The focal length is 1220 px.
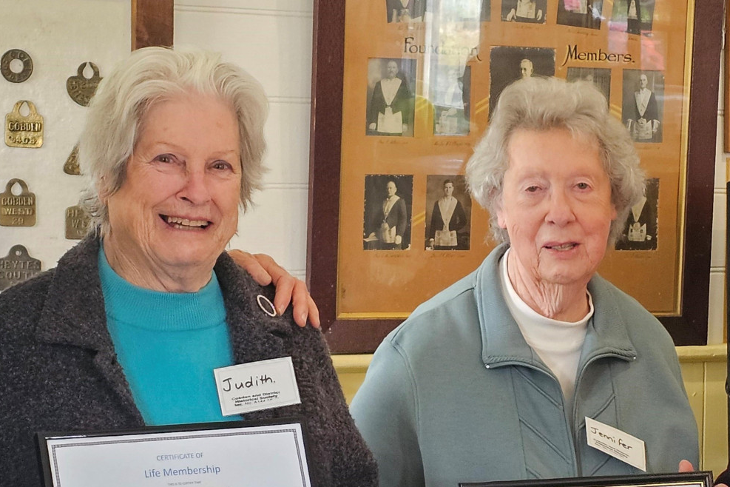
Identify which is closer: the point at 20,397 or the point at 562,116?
the point at 20,397

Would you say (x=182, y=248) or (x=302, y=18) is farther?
(x=302, y=18)

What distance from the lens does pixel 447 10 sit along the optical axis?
2997 mm

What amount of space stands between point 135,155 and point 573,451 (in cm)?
80

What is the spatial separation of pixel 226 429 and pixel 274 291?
0.32 metres

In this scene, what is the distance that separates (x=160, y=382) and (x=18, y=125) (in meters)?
1.26

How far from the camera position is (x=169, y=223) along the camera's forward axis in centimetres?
170

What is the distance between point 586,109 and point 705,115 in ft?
4.06

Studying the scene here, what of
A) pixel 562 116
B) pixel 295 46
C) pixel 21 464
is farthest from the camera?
pixel 295 46

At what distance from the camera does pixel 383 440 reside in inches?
75.6

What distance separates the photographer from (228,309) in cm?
176

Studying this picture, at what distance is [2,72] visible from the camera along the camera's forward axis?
273cm

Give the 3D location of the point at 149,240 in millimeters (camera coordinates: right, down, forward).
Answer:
(-297, -3, 1694)

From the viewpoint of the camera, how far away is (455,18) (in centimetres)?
300

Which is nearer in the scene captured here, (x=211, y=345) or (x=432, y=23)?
(x=211, y=345)

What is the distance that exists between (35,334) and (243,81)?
1.53 feet

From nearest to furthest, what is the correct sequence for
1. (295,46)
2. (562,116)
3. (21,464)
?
(21,464), (562,116), (295,46)

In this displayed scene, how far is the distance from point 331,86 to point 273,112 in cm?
15

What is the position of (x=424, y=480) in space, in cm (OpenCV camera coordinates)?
(9, 38, 192)

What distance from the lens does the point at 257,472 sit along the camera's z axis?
1595 millimetres

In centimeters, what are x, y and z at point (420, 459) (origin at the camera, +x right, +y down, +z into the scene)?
(9, 34, 191)

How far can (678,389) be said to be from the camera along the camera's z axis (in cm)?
202

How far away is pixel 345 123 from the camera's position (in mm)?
2944
